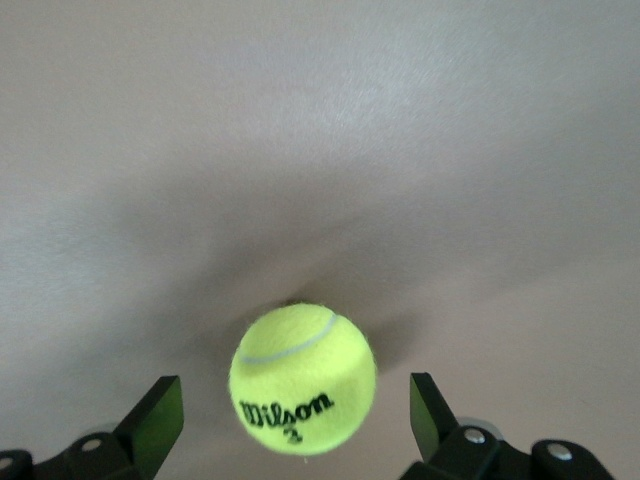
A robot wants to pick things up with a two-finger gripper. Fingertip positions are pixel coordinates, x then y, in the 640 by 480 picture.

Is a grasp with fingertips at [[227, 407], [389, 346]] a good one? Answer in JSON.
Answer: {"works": true}

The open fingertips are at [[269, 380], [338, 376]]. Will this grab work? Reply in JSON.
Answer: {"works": false, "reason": "too_narrow"}

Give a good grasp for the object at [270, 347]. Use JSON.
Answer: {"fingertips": [[209, 366], [395, 364]]}

